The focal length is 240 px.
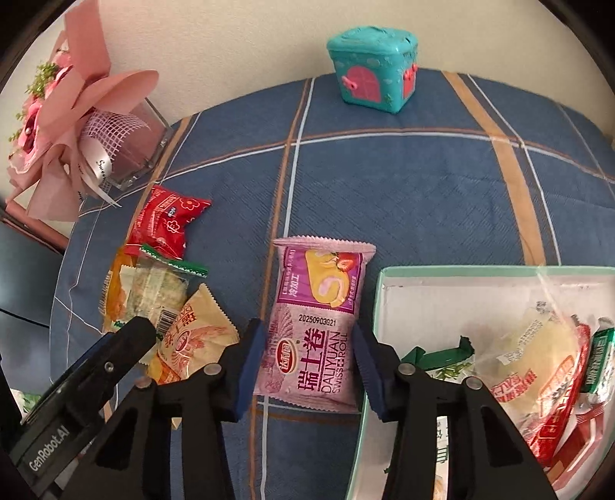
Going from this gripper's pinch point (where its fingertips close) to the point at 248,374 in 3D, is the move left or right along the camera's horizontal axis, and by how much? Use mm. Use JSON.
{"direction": "left", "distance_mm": 24}

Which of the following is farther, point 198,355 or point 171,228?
point 171,228

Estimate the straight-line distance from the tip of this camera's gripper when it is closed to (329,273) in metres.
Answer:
0.034

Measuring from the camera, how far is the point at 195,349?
13.9 cm

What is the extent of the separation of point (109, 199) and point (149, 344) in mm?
266

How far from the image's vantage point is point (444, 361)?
106 mm

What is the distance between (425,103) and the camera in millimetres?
195

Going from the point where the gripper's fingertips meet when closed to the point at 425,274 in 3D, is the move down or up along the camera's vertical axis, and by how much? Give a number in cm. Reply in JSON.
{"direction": "up", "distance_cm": 3.1}

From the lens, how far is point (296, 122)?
22.8 cm

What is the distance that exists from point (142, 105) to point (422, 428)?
46.7 cm

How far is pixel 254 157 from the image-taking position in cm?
22.3

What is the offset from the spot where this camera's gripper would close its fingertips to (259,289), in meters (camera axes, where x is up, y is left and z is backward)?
(0.018, 0.037, -0.046)

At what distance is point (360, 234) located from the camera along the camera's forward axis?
16.6 cm

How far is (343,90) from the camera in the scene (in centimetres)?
20.9

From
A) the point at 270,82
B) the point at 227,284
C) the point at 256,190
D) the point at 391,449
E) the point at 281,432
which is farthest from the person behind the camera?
the point at 270,82

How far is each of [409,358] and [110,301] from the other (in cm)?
26.0

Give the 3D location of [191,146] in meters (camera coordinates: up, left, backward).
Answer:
(0.171, 0.166, -0.281)

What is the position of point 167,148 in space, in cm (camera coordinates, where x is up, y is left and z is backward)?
(19.4, 23.2, -31.0)

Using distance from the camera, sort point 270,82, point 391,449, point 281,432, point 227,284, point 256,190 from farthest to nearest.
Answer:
point 270,82, point 256,190, point 227,284, point 281,432, point 391,449

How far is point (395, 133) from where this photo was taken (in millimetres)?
188

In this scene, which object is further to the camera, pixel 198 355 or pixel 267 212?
pixel 267 212

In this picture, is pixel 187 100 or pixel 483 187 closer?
pixel 483 187

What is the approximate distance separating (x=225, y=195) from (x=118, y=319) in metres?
0.159

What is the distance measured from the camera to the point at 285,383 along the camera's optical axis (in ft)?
0.381

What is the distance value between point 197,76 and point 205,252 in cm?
30.8

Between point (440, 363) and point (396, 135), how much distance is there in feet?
0.631

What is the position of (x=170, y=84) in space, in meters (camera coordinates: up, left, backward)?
(0.308, 0.232, -0.262)
